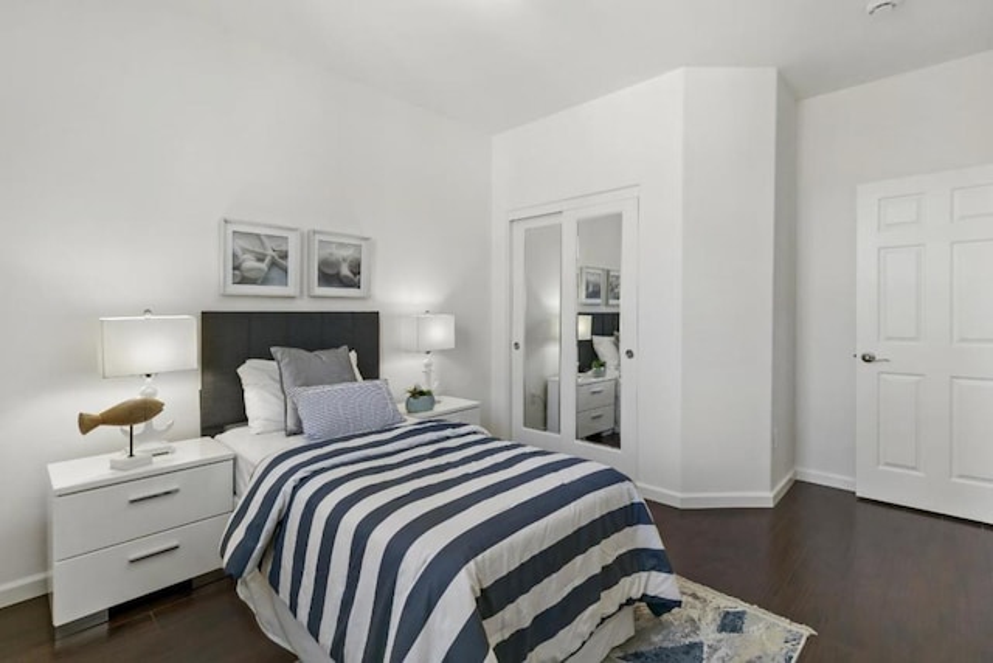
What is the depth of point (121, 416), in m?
2.137
